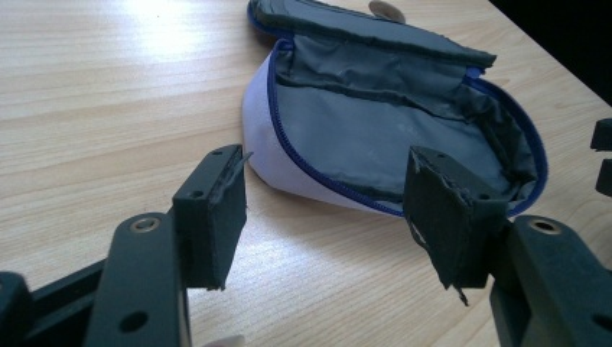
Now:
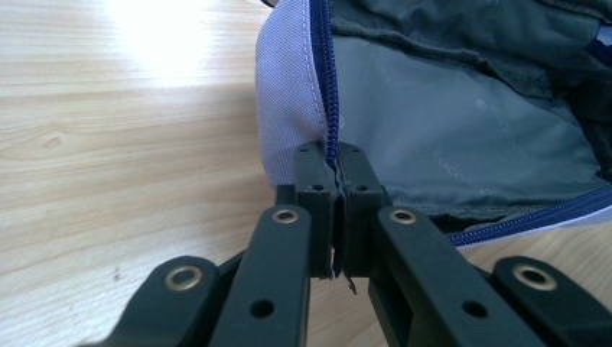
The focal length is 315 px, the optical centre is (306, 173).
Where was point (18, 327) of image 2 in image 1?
out of view
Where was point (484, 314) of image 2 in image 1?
on the gripper
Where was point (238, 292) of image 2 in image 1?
on the gripper
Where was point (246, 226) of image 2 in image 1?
hidden
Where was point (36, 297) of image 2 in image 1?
out of view
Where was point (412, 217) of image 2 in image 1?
on the gripper
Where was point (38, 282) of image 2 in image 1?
out of view
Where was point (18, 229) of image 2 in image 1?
out of view
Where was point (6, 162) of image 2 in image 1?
out of view
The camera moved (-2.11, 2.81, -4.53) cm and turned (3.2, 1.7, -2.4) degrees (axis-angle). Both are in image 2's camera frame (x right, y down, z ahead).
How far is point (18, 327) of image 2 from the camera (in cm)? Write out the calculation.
Same point in image 1: out of view, so can't triangulate
Estimated depth ≈ 13.1 cm
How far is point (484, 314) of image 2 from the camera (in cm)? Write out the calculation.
Same point in image 1: it moves with the camera, so can't triangulate
Estimated depth ≈ 5.0 cm
